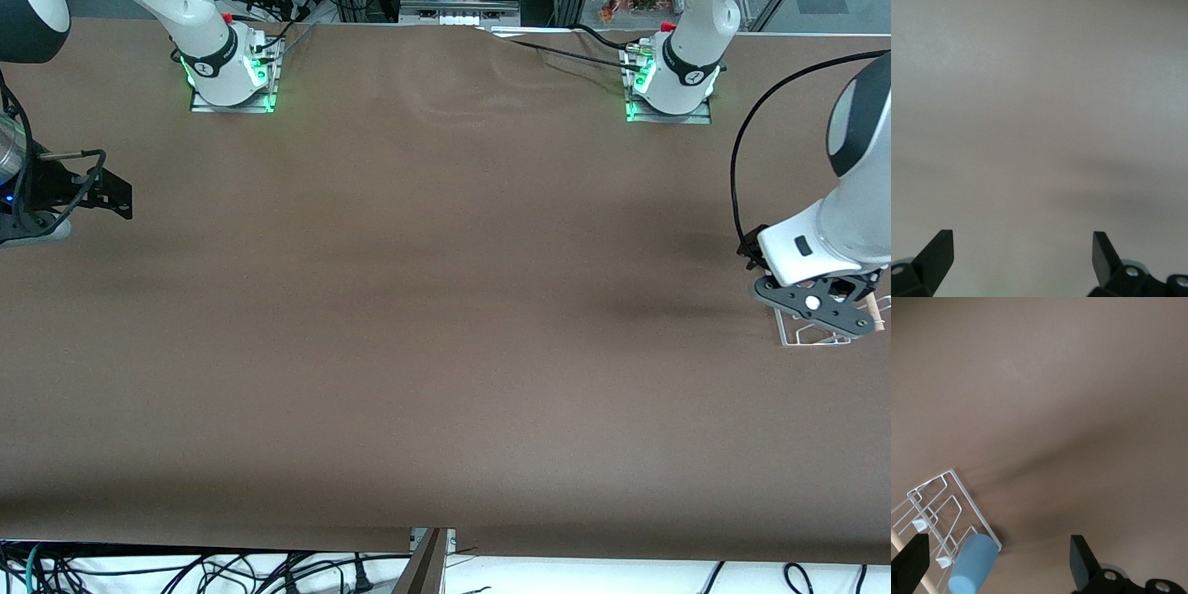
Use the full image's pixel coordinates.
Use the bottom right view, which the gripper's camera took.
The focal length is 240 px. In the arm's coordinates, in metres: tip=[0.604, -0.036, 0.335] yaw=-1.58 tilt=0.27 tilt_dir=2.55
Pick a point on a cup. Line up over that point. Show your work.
Cup: at (973, 564)
Going straight down, the gripper lands at: (1036, 427)
Offset right in the picture ≈ -0.103 m
Offset up in the picture ≈ -0.227 m
Picture right, in the arm's axes = (cos(yaw), sin(yaw)) = (cos(-1.58), sin(-1.58)) = (-0.009, -1.000)
Picture up, in the arm's axes = (-sin(yaw), cos(yaw)) = (1.000, -0.009)
Move = offset right * picture right + offset up * picture up = -0.103 * (-0.009, -1.000) + (-0.227) * (1.000, -0.009) = (-0.226, 0.105) m
New position = tip + move = (0.604, -0.036) + (-0.226, 0.105) = (0.378, 0.069) m
Length of the move = sqrt((-0.226)^2 + 0.105^2) = 0.249 m
Already lined up (within 0.02 m)? 0.249 >= 0.02, so no
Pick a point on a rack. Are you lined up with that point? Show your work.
Rack: at (955, 511)
Going straight down, the gripper lands at: (1036, 427)
Offset right in the picture ≈ -0.185 m
Offset up in the picture ≈ -0.202 m
Picture right, in the arm's axes = (cos(yaw), sin(yaw)) = (cos(-1.58), sin(-1.58)) = (-0.009, -1.000)
Picture up, in the arm's axes = (-sin(yaw), cos(yaw)) = (1.000, -0.009)
Move = offset right * picture right + offset up * picture up = -0.185 * (-0.009, -1.000) + (-0.202) * (1.000, -0.009) = (-0.200, 0.187) m
New position = tip + move = (0.604, -0.036) + (-0.200, 0.187) = (0.404, 0.151) m
Length of the move = sqrt((-0.200)^2 + 0.187^2) = 0.274 m
Lined up (within 0.02 m)? 0.274 >= 0.02, so no
